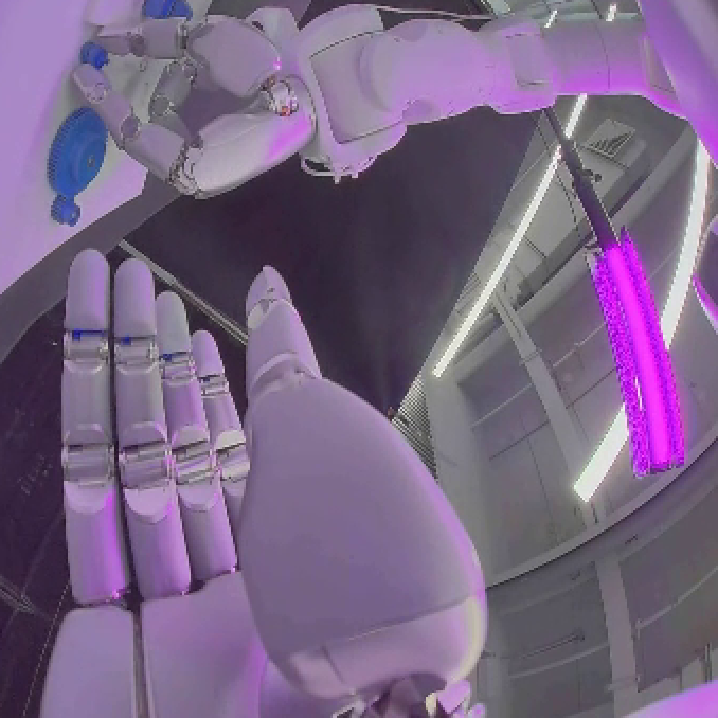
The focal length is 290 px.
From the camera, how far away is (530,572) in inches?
60.52

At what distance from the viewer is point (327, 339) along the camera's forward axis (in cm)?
102.8

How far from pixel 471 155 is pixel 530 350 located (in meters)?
1.968

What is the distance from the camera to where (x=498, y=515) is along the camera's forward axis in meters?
2.105

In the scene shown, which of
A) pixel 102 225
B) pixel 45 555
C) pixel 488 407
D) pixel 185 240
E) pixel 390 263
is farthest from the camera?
pixel 488 407

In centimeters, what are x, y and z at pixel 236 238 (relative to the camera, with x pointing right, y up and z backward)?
(-38.5, 32.5, -84.9)

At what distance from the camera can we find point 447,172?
0.970m

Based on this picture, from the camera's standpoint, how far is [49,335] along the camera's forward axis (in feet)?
1.487

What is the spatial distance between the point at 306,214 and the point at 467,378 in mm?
2585

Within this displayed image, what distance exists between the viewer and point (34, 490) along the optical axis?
0.342m

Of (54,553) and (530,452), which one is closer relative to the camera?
(54,553)

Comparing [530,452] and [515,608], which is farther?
[530,452]

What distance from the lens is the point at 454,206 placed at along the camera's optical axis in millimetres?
1017

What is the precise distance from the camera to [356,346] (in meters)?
1.065

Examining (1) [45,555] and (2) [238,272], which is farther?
(2) [238,272]

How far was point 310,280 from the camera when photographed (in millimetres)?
955

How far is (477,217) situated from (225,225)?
0.924 metres

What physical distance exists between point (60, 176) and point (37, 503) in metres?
0.678

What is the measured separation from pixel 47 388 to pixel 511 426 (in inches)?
118.72

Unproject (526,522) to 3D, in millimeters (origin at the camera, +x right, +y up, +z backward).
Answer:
(1351, -949, -1941)

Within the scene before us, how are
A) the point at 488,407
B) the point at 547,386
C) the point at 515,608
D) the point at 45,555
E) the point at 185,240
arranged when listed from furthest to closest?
1. the point at 488,407
2. the point at 547,386
3. the point at 515,608
4. the point at 185,240
5. the point at 45,555

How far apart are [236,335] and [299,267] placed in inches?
11.43

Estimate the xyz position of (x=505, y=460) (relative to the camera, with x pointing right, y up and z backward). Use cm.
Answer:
(130.8, -66.8, -234.1)
